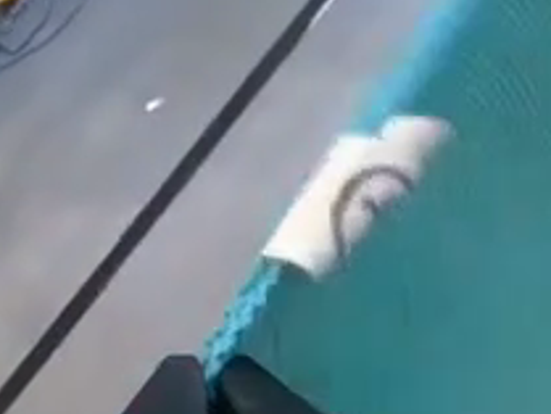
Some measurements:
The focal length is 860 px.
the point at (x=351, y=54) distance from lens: 1.92 metres.
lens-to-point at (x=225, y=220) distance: 1.83 metres.
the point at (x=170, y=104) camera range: 2.16 metres.
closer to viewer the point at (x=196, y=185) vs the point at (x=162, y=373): The point at (x=162, y=373).
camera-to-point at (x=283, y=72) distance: 2.00 metres.
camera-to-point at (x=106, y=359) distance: 1.78 metres.
